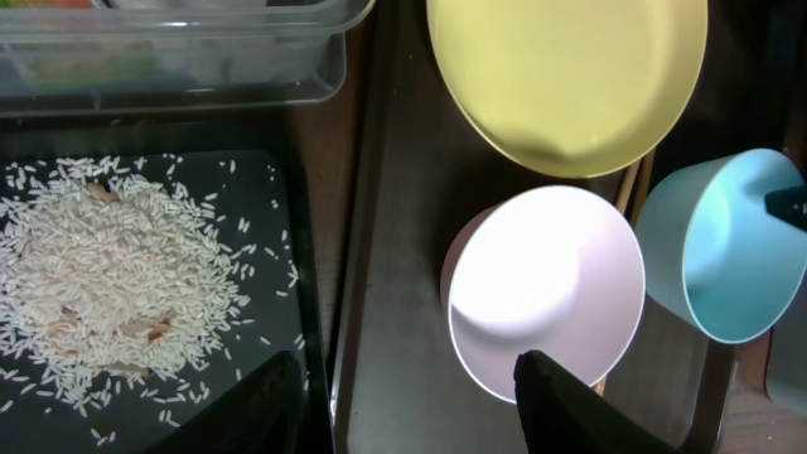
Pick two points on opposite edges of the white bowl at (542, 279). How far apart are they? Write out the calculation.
True size ≈ 11.6 cm
Edge pixels: (447, 316), (643, 267)
Size in the image = √((643 - 447)² + (316 - 267)²) = 202 px
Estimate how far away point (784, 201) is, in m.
0.259
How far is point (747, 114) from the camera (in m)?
0.300
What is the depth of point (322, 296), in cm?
23.5
